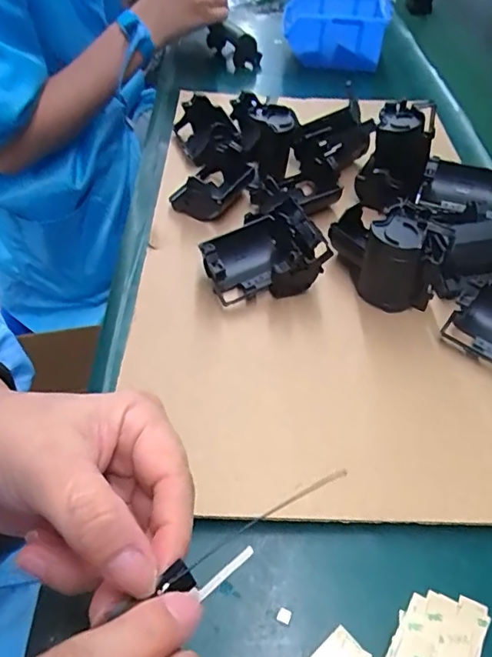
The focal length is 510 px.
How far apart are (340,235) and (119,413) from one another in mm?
253

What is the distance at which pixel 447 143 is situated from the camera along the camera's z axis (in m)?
0.556

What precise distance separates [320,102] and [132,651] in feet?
2.023

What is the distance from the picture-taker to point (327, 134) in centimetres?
47.2

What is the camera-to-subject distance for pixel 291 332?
1.194ft

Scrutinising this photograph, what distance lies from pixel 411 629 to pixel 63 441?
18.2cm

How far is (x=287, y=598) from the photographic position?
0.820 feet

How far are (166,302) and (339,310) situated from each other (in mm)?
128

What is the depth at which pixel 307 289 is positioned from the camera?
1.284 feet

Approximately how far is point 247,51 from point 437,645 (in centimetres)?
68.7

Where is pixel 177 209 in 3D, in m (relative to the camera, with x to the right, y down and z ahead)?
(-0.061, -0.105, 0.451)

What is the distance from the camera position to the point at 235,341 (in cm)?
35.5

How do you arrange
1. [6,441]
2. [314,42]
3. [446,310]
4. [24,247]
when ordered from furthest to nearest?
[24,247] → [314,42] → [446,310] → [6,441]

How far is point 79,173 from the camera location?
70.0 centimetres

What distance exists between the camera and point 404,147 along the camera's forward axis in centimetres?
44.8

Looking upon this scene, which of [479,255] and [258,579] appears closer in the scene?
[258,579]

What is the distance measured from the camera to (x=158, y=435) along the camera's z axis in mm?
196

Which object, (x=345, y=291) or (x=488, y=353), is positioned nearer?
(x=488, y=353)

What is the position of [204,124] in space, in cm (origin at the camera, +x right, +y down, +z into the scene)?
(-4.3, -21.2, 53.2)

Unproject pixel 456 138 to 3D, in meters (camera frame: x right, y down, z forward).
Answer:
(0.232, -0.210, 0.565)

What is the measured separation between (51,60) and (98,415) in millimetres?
601

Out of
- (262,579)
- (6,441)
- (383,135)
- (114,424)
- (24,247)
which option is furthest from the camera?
(24,247)

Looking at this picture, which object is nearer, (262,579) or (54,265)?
(262,579)
